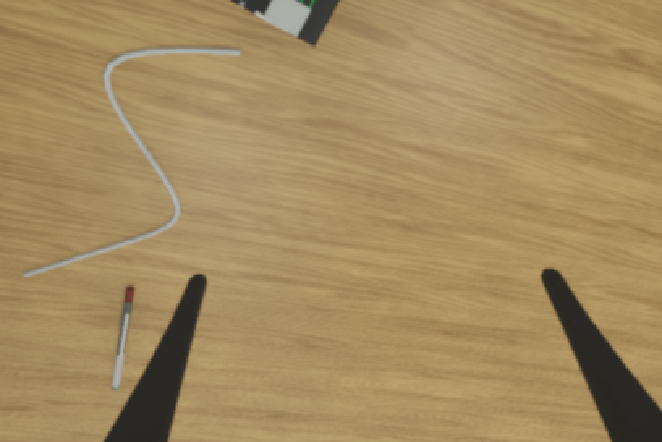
fingertip-to-pen at pixel [122, 337] lateral offset: 0.21 metres left
end effector lateral offset to the spot at [117, 227]: 0.18 metres left
distance, fingertips to the spot at [462, 136]: 0.25 metres
gripper approach offset of the pen at pixel [122, 337]: 0.15 metres
